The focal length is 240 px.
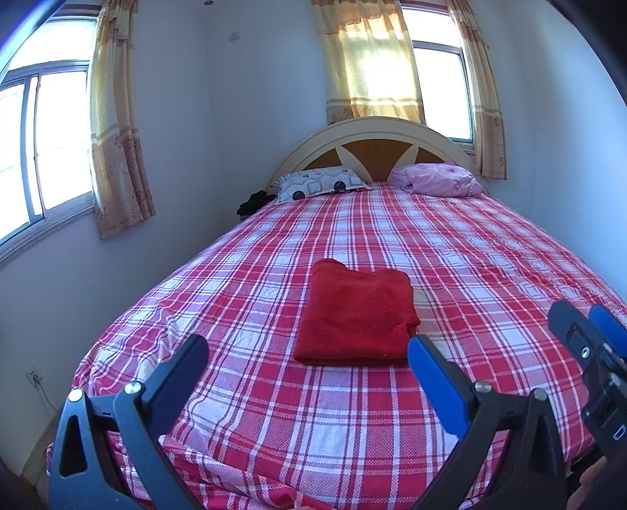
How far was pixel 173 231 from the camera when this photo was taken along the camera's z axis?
4.345ft

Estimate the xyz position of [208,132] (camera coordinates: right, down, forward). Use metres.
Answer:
(-0.776, -1.079, 1.573)

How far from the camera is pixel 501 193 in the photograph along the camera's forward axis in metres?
1.36

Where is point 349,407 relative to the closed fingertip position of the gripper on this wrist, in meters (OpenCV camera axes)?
(0.053, 0.132, 0.122)

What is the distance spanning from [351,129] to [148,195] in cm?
137.4

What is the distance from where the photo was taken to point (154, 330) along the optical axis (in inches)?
15.98

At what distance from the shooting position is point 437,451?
174 millimetres

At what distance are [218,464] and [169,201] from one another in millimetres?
1457

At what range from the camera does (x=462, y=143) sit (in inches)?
53.74

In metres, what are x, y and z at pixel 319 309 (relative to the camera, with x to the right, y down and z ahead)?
(0.021, 0.065, 0.378)

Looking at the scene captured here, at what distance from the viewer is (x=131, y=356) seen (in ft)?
1.11

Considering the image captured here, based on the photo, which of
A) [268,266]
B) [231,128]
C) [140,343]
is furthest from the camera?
[231,128]

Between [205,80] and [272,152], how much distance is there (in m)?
0.90

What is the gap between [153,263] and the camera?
117.4cm

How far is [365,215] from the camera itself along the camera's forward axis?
0.92 meters

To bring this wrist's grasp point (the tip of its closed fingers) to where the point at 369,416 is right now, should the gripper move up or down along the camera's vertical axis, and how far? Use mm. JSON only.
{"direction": "down", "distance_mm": 139}

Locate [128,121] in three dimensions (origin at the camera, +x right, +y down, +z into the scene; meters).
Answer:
(-0.898, -0.746, 0.786)

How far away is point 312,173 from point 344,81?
80.6 cm

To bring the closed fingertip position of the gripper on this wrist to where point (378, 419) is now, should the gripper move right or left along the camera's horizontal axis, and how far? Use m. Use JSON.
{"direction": "right", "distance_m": 0.084}

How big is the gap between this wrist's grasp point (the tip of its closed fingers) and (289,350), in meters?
0.24

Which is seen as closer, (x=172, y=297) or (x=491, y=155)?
(x=172, y=297)

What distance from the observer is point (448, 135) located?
139.5 cm

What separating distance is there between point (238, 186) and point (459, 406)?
6.623 feet

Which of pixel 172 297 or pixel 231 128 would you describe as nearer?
pixel 172 297

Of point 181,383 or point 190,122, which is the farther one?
point 190,122

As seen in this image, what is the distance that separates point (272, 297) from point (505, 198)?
6.539ft

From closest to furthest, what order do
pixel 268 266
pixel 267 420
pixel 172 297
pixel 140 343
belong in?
pixel 267 420 → pixel 140 343 → pixel 172 297 → pixel 268 266
